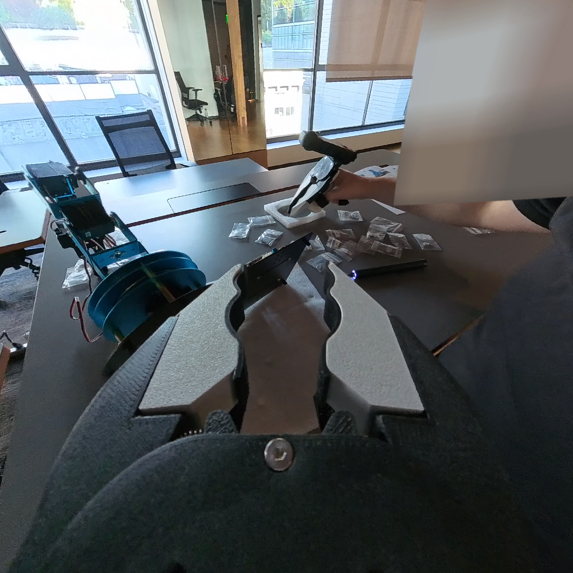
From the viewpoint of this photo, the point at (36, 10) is 2073 mm away.
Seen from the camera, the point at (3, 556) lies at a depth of 199 mm.
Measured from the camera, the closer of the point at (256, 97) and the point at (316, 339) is the point at (316, 339).
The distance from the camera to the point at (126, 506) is 43 mm.
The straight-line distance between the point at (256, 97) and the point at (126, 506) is 3553 mm.
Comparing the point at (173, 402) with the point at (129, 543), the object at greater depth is the point at (173, 402).
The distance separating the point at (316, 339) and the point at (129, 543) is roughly 322 mm.
